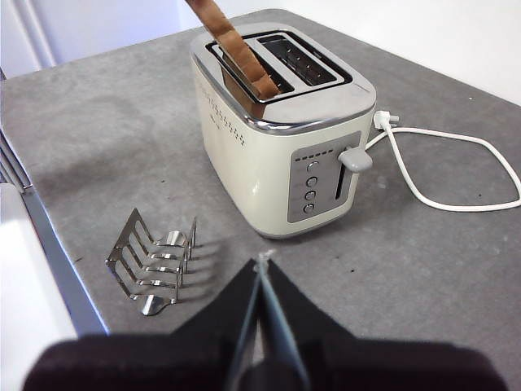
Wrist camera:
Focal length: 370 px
the button located at (313, 179) fingertip range: 0.266 metres
fingertip-to-toaster distance: 0.235 metres
